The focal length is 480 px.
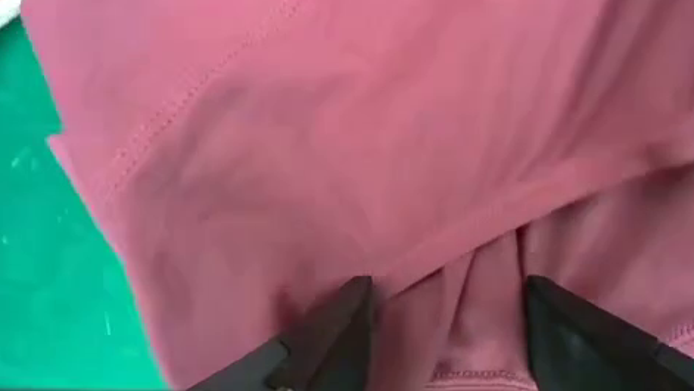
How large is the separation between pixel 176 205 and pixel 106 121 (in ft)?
0.095

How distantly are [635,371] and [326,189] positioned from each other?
7.6 centimetres

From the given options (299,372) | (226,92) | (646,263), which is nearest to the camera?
(299,372)

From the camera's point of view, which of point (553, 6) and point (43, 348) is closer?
point (553, 6)

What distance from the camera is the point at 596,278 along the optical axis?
0.330 ft

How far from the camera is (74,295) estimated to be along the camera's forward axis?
13.6cm

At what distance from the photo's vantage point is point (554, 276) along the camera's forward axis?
0.338 ft

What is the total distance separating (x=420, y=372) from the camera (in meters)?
0.106

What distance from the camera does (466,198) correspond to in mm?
108

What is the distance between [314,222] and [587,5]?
79mm

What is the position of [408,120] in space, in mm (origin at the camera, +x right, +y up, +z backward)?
(15, 18, -112)

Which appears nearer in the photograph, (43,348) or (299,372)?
(299,372)

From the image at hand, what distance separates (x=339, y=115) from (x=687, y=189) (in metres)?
0.080

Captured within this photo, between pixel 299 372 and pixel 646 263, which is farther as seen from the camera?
pixel 646 263

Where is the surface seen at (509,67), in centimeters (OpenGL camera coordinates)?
(3.7, 2.9, -10.6)

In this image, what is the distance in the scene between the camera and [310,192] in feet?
0.386

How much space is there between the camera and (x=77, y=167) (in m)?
0.130

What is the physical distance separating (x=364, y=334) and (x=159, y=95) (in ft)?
0.265

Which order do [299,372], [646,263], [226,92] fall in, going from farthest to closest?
[226,92] → [646,263] → [299,372]

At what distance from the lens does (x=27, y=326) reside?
139 mm

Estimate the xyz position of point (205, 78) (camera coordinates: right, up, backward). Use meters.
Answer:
(-0.035, 0.029, -0.125)

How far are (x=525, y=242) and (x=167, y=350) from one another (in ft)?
0.297

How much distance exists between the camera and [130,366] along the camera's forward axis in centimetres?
13.1
